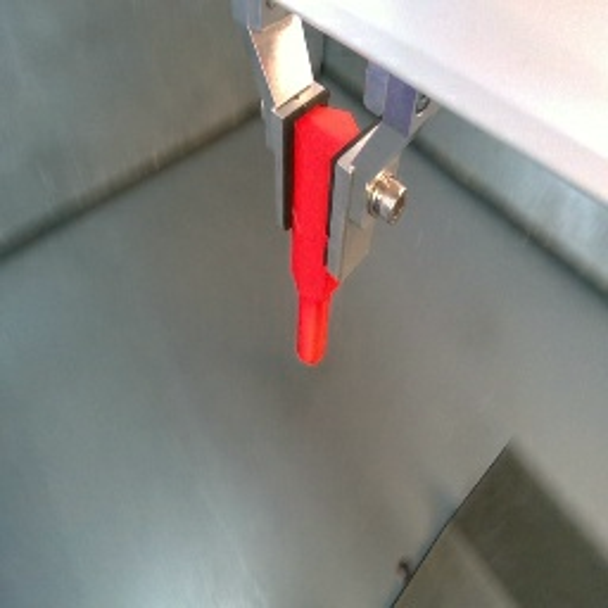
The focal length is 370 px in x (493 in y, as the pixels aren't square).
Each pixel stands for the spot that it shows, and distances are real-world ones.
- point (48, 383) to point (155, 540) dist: 96 mm.
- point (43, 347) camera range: 221 mm.
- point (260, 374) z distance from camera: 217 mm.
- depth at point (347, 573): 171 mm.
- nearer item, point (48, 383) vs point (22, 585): Point (22, 585).
